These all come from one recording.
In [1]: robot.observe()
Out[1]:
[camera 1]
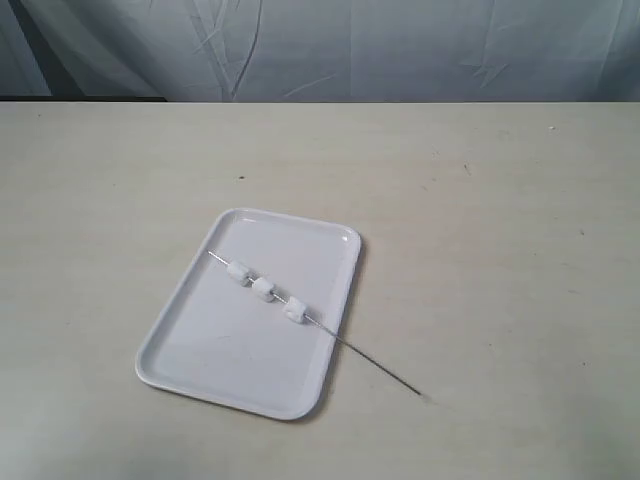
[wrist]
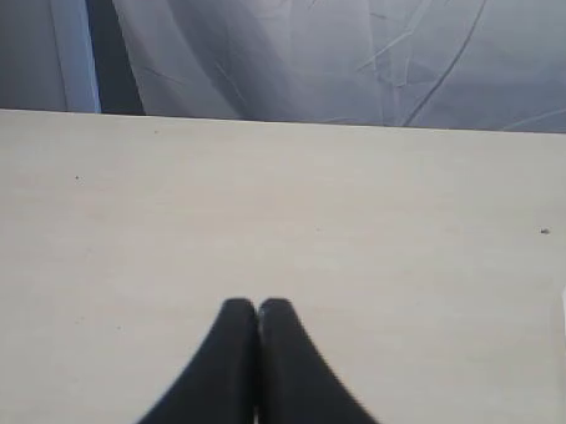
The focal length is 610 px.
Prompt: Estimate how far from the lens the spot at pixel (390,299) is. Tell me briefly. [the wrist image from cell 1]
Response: That's 0.436m.

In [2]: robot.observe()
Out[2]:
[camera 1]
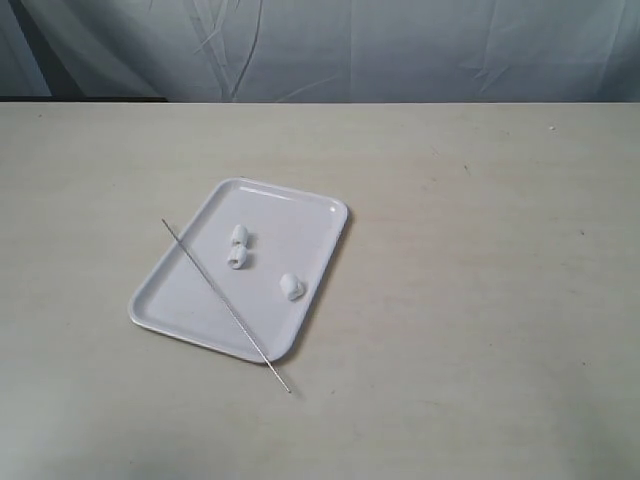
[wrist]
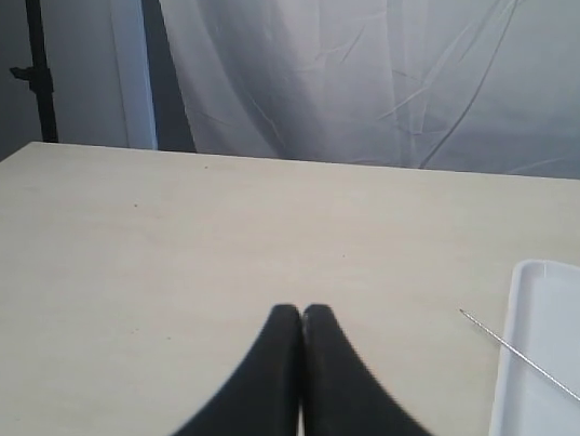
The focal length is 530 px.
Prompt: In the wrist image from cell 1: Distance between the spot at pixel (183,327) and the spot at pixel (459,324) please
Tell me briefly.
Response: My estimate is 0.181m.

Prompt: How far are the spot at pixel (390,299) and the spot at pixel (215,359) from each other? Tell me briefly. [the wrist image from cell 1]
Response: approx 0.357m

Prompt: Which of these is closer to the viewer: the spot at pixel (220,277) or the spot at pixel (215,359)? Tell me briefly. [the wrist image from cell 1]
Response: The spot at pixel (215,359), it seems.

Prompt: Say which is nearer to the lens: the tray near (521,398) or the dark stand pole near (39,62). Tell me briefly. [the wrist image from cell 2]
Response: The tray is closer to the camera.

